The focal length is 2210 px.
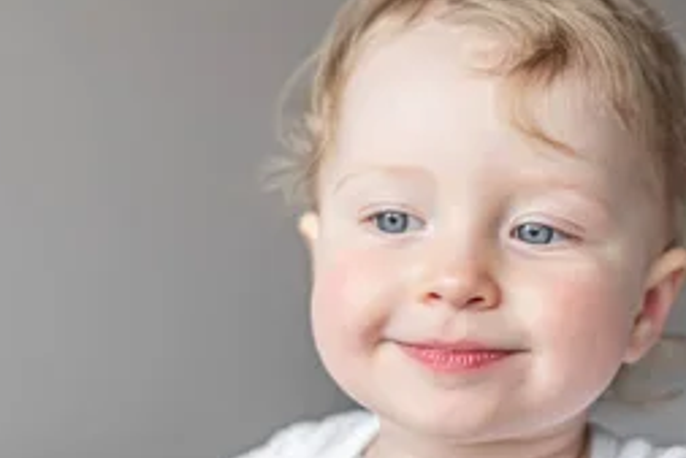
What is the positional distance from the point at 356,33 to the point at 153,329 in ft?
3.78

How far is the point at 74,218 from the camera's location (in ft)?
6.72

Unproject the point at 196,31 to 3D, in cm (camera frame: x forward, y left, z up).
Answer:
(216, 14, 19)

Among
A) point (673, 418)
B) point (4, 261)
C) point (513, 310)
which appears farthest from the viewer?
point (673, 418)

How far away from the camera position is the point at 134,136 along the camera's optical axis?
2.10 m

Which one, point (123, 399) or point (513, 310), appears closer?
point (513, 310)

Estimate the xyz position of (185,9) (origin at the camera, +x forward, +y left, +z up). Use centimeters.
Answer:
(215, 15, 21)

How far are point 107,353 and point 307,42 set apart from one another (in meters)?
0.41

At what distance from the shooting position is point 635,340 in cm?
101

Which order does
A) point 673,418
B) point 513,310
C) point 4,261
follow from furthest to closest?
point 673,418 > point 4,261 > point 513,310

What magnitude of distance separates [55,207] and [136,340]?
0.16 m

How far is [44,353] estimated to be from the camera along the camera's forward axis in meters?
2.02

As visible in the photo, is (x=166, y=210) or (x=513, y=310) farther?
(x=166, y=210)

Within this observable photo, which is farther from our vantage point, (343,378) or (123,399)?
(123,399)

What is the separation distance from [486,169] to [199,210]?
1.26 metres

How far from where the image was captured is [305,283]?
2.27 meters

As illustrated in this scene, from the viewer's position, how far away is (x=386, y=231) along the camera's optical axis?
95cm

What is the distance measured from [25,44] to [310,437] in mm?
967

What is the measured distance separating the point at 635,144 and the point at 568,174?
0.05 metres

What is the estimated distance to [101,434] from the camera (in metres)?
2.07

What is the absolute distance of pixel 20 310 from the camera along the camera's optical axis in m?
2.00

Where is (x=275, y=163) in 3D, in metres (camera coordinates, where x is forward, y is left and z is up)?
(1.17, 0.04, 0.03)

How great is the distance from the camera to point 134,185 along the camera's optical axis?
210 centimetres
